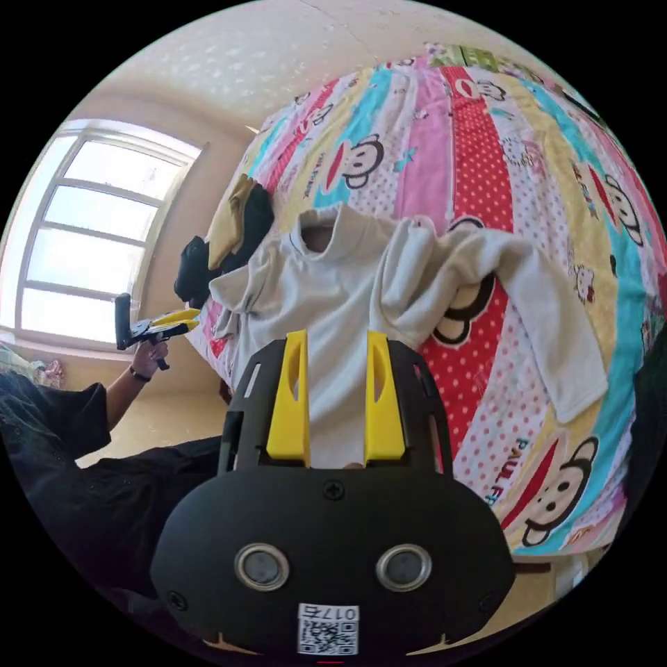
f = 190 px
* **range to the spot at pixel (262, 176):** 662 millimeters
* **the spot at pixel (449, 242) compared to the spot at pixel (244, 196), nearer:** The spot at pixel (449, 242)
* **the spot at pixel (192, 294) or the spot at pixel (472, 383) in front:** The spot at pixel (472, 383)
* **distance from camera to the spot at pixel (320, 186):** 435 millimeters
